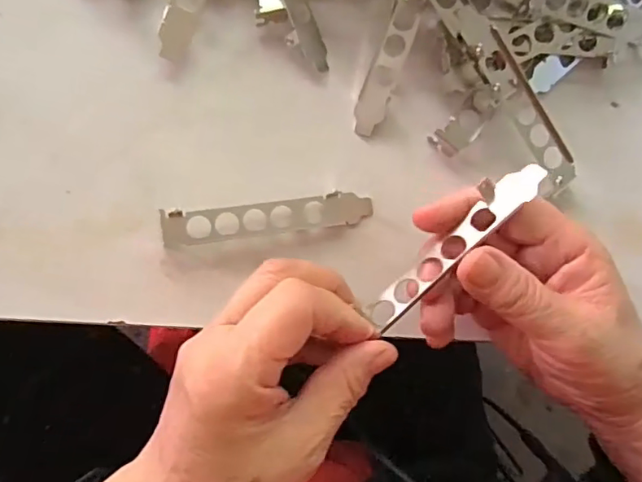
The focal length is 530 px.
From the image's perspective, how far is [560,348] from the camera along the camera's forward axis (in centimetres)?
24.3

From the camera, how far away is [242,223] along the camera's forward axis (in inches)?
11.64

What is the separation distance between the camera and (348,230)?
0.31 m

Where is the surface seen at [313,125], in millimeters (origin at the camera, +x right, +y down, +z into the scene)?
(-4, -68, 312)

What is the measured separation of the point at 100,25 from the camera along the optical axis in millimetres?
298

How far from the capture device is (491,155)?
31.8 cm

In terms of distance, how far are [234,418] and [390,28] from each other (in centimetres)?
23.1

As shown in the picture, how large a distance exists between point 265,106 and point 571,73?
192mm

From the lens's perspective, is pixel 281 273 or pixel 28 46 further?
pixel 28 46

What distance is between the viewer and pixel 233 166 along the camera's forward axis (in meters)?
0.31

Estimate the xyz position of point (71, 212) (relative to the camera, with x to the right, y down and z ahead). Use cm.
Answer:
(-13.6, -1.6, 28.9)

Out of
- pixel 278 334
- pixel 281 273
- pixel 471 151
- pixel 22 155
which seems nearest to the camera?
pixel 278 334

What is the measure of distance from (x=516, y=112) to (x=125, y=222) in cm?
23.2

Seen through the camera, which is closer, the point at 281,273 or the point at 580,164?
the point at 281,273

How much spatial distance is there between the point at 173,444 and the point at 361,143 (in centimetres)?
19.0

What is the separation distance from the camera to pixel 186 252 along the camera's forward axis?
29.7cm

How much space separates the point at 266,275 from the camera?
23.9 cm

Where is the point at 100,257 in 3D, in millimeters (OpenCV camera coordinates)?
(-120, 9, 289)

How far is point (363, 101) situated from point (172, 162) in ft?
0.38

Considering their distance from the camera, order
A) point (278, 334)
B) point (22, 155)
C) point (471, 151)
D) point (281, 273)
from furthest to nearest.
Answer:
1. point (471, 151)
2. point (22, 155)
3. point (281, 273)
4. point (278, 334)

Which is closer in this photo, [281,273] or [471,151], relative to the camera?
[281,273]

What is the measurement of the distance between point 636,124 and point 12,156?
1.224 ft

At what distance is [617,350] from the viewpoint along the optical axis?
247 millimetres
